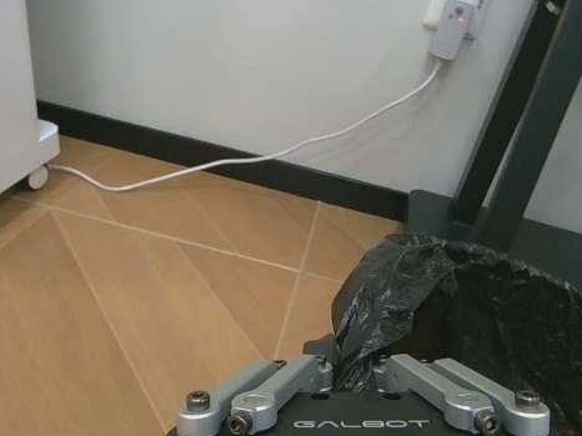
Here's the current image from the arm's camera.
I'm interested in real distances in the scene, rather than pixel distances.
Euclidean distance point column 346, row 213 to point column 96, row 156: 48.2 cm
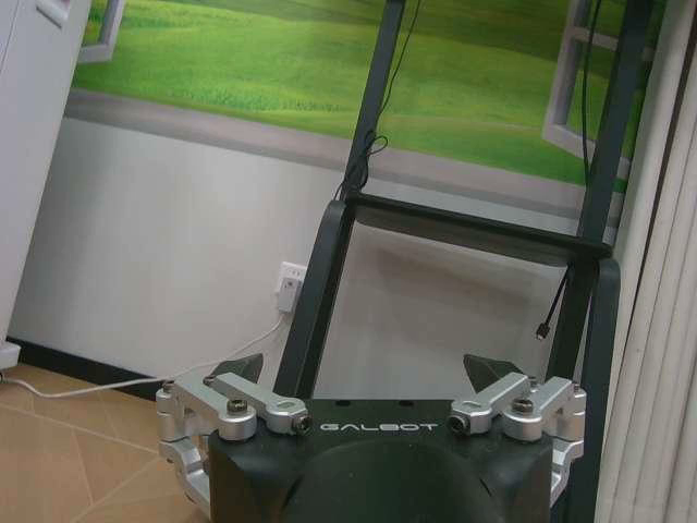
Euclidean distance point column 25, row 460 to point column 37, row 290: 59.4 cm
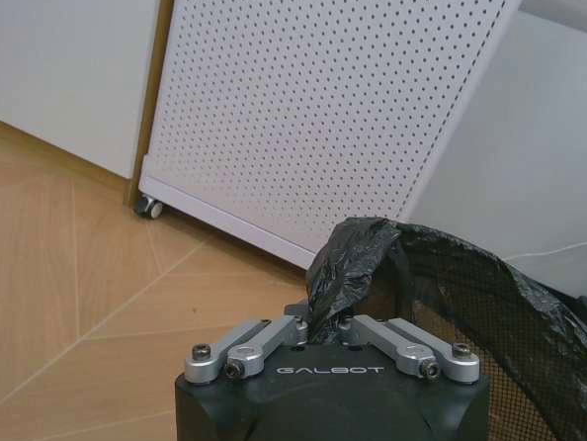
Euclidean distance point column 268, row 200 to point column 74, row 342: 40.6 cm
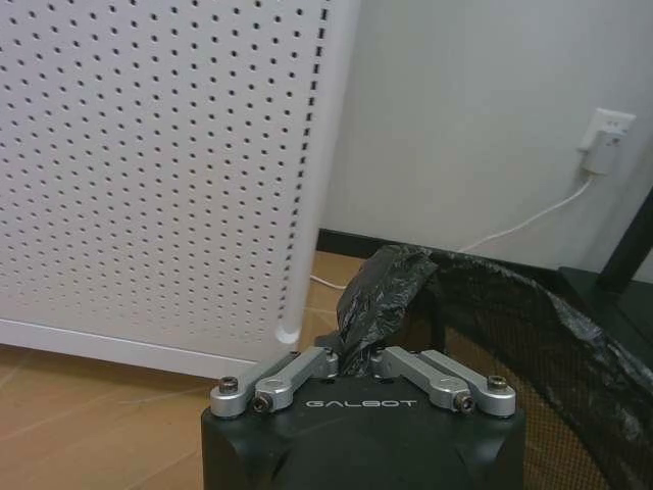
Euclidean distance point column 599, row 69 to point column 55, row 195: 93.3 cm
